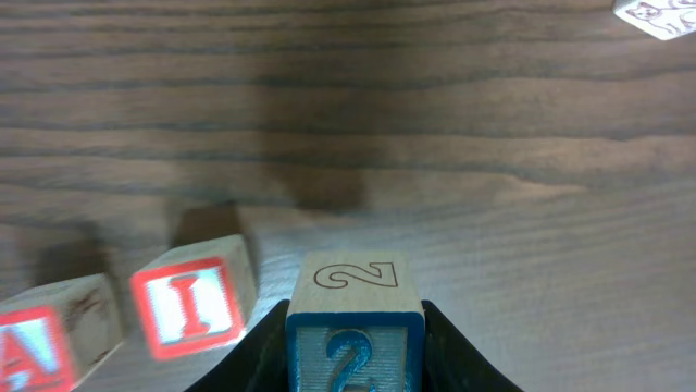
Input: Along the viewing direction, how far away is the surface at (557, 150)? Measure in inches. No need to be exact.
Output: I'd say 6 inches.
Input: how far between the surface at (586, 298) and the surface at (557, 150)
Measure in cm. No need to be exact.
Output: Best guess: 7 centimetres.
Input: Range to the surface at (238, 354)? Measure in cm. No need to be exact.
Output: About 7 centimetres from the camera.
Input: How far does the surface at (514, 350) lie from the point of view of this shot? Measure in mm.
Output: I'd say 163 millimetres.
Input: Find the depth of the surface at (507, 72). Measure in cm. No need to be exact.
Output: Roughly 15 centimetres.
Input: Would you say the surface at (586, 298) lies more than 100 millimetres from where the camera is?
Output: yes
